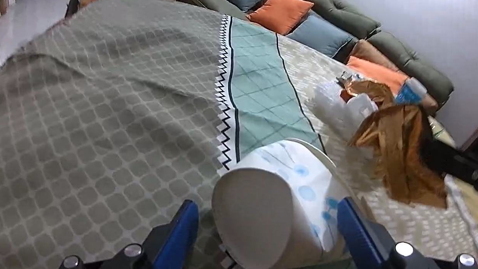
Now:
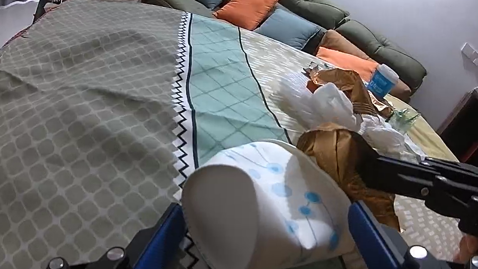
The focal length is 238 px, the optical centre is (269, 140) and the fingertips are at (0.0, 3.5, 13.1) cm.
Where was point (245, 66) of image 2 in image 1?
[282, 72]
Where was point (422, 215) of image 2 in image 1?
[439, 226]
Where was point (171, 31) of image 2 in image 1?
[212, 33]
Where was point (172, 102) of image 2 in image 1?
[216, 100]
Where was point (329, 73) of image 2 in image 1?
[362, 85]
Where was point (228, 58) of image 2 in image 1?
[267, 63]
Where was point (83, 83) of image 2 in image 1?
[130, 74]
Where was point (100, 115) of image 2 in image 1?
[149, 105]
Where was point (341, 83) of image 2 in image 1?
[373, 95]
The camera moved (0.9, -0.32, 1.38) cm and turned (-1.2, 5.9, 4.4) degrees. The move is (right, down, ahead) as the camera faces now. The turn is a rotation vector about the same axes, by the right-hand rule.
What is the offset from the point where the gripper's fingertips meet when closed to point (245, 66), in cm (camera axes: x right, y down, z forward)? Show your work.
Same point in image 1: (282, 72)
Lens distortion: small
Corrected for the turn = (282, 72) rotated by (1.2, -5.9, -4.4) degrees = (252, 67)
Disparity in x = 252 - 245 = 7 px, too small to triangulate
Depth: about 28.3 cm
Right of the camera: about -3.0 cm
Down from the camera: about -9.1 cm
From the fingertips = (right, down, depth) - fingertips = (-3.0, -9.1, 28.3) - (0.0, 3.5, 13.1) = (-3.0, -12.6, 15.2) cm
Between the fingers? no
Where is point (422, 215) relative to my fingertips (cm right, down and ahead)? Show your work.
Same point in image 1: (439, 226)
Lens distortion: too large to triangulate
Depth: about 22.5 cm
Right of the camera: about 17.7 cm
Down from the camera: about 8.7 cm
From the fingertips = (right, down, depth) - fingertips = (17.7, 8.7, 22.5) - (0.0, 3.5, 13.1) = (17.7, 5.2, 9.4) cm
Between the fingers? no
